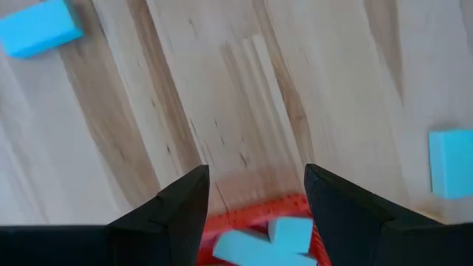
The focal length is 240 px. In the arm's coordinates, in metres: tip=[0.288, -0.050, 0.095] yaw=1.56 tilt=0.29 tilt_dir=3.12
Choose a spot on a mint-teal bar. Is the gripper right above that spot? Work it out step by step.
Mint-teal bar: pixel (43, 26)
Going straight down, the gripper lands at: (249, 149)
Error right in the picture ≈ -0.169 m
Error up in the picture ≈ 0.103 m
Picture right, in the arm's axes = (cos(yaw), sin(yaw)) = (cos(1.56), sin(1.56)) = (0.011, 1.000)
Picture up, in the arm's axes = (-sin(yaw), cos(yaw)) = (-1.000, 0.011)
Move = error right × picture right + error up × picture up = -0.169 × (0.011, 1.000) + 0.103 × (-1.000, 0.011) = (-0.105, -0.168) m
Target = tip + move = (0.288, -0.050) + (-0.105, -0.168) = (0.183, -0.218) m
Distance to move = √((-0.105)² + (-0.168)²) = 0.198 m
Lined up (within 0.02 m)? 0.198 ≥ 0.02, so no
